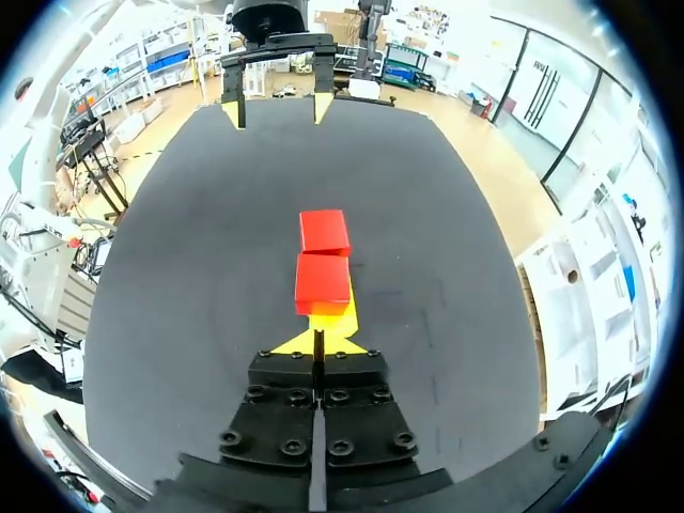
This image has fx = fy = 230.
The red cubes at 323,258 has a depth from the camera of 13.4 centimetres.
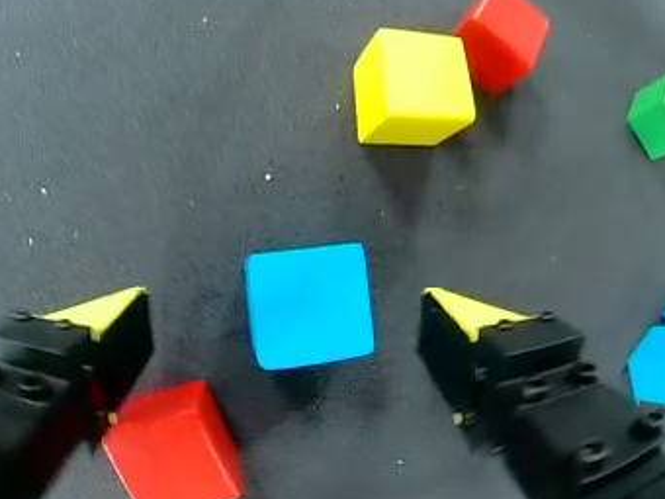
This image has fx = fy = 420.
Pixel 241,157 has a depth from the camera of 12.9 centimetres.
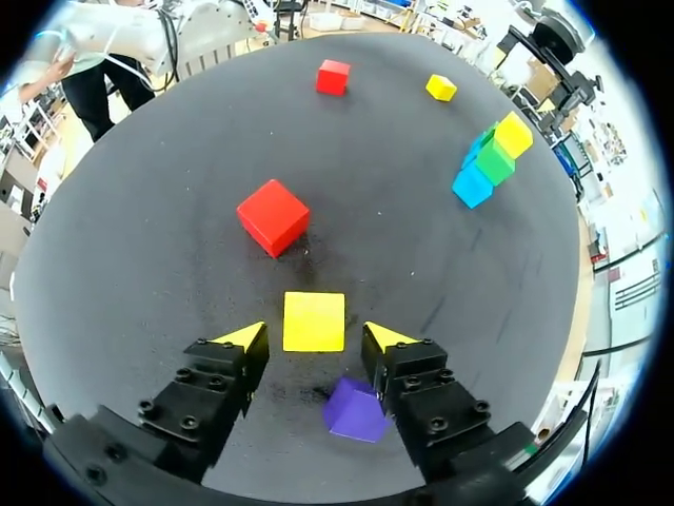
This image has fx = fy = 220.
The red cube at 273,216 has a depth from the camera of 11.8 centimetres.
